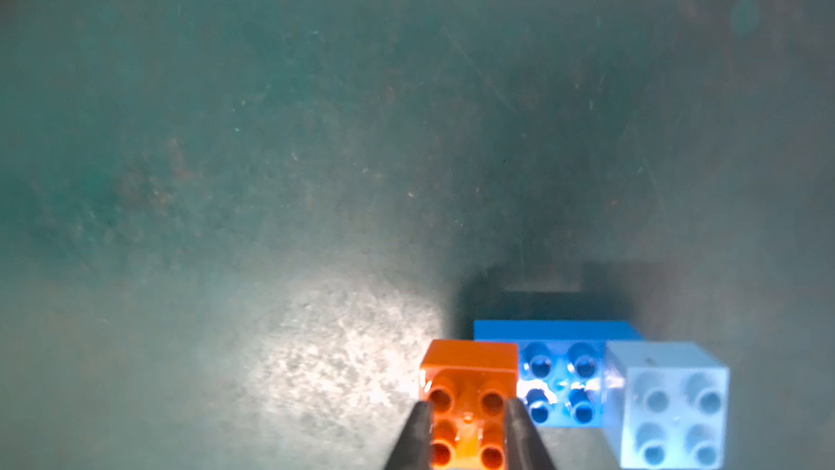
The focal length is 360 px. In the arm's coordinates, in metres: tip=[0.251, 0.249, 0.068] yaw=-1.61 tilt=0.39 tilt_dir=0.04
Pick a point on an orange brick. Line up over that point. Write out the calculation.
Orange brick: pixel (468, 366)
Spot straight below the gripper: (458, 396)
Error right in the picture ≈ 0.004 m
Error up in the picture ≈ 0.008 m
Picture right, in the arm's axes = (cos(yaw), sin(yaw)) = (cos(-1.61), sin(-1.61)) = (-0.039, -0.999)
Picture up, in the arm's axes = (-sin(yaw), cos(yaw)) = (0.999, -0.039)
Move = error right × picture right + error up × picture up = 0.004 × (-0.039, -0.999) + 0.008 × (0.999, -0.039) = (0.008, -0.004) m
Target = tip + move = (0.251, 0.249) + (0.008, -0.004) = (0.259, 0.245) m
Distance to move = √(0.008² + (-0.004)²) = 0.009 m
Lined up to begin with (within 0.02 m)? 0.009 < 0.02, so yes
